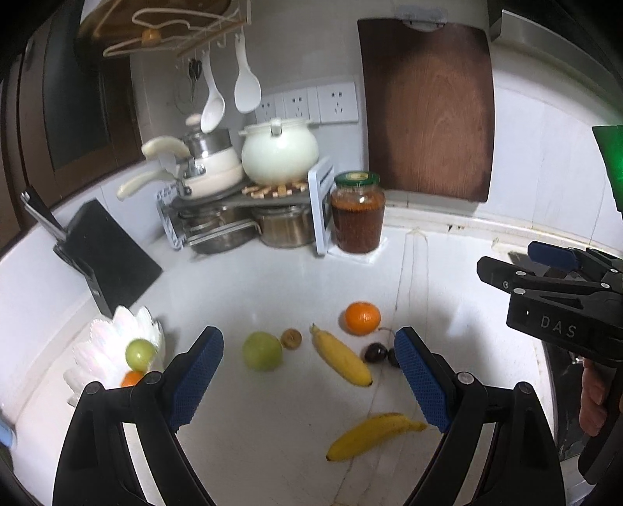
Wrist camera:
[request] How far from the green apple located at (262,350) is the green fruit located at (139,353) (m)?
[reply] About 0.169 metres.
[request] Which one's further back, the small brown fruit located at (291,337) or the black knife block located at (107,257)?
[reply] The black knife block.
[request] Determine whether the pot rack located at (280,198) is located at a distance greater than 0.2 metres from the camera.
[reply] Yes.
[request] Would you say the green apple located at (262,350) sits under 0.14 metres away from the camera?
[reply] No.
